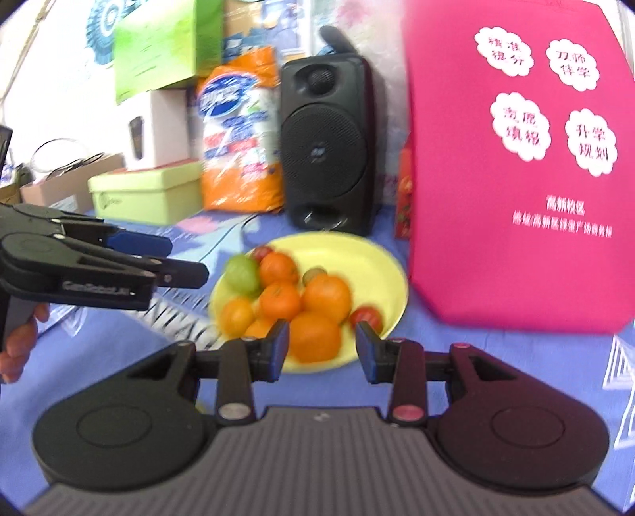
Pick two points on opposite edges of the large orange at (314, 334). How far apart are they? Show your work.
Real span ≈ 3.7 cm
Endpoints: (314, 312), (314, 362)
Span in pixels = 362 − 312 = 50 px
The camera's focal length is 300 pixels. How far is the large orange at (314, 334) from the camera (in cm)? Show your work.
Depth = focal length × real span ÷ span in pixels = 300 × 3.7 ÷ 50 = 22.2 cm
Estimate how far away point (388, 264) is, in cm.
28.8
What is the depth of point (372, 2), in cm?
31.4
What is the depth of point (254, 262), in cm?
28.7
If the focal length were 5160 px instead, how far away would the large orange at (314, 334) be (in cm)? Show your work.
Depth = focal length × real span ÷ span in pixels = 5160 × 3.7 ÷ 50 = 381.8 cm
